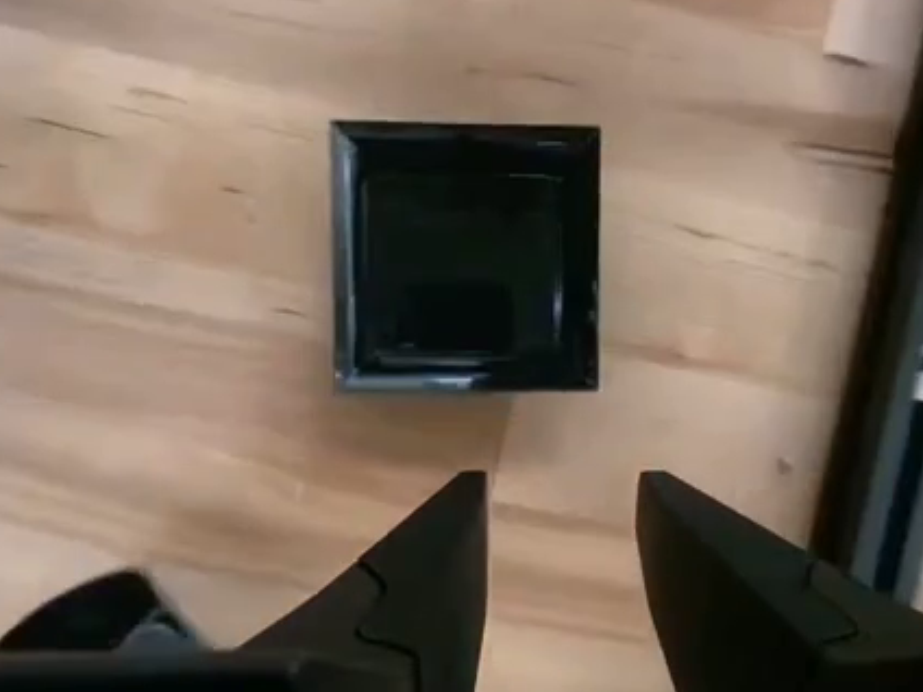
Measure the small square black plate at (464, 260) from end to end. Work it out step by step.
Physical size ≈ 6.3 cm
Edges: (465, 125), (465, 390)
Size in pixels = 390 - 125 = 265 px
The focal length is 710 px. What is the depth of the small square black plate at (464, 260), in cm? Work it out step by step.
Depth = focal length · physical size / size in pixels = 710 · 6.3 / 265 = 16.9 cm
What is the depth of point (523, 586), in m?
0.187
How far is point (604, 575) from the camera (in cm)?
18.9
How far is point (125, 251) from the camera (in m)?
0.170
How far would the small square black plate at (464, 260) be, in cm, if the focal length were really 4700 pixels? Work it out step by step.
Depth = focal length · physical size / size in pixels = 4700 · 6.3 / 265 = 111.7 cm
